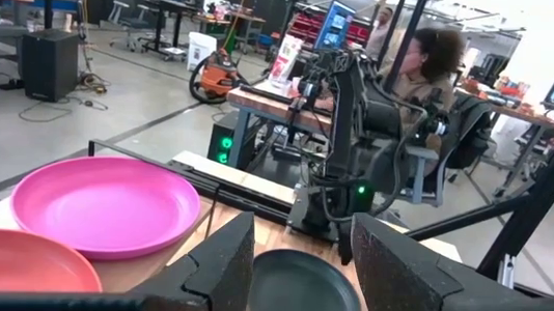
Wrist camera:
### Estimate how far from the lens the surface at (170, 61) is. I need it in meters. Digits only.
5.688

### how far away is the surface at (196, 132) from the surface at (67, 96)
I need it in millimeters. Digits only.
1344

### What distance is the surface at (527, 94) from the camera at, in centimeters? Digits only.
373.3

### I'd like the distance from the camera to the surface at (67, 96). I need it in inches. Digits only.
133.3

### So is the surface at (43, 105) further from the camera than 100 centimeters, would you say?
Yes

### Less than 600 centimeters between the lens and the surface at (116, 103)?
Yes

